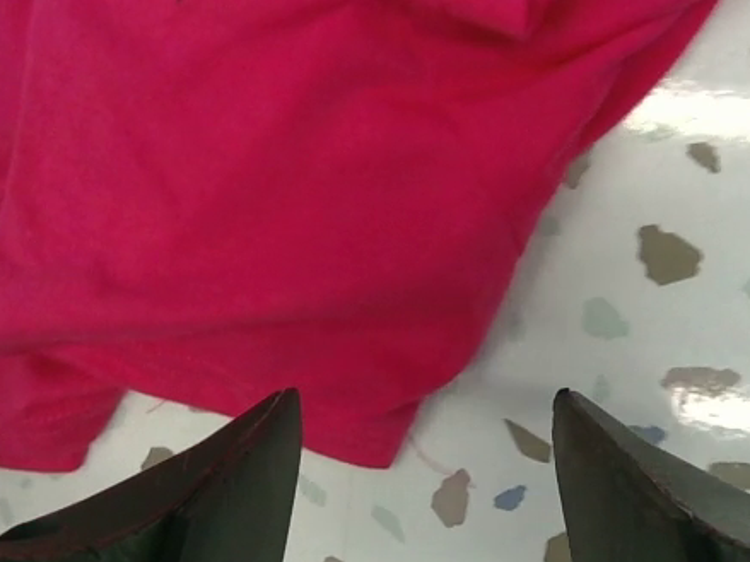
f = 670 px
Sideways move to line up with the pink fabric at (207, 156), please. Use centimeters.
left by 6.1 cm
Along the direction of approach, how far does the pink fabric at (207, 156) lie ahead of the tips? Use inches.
2.9 in
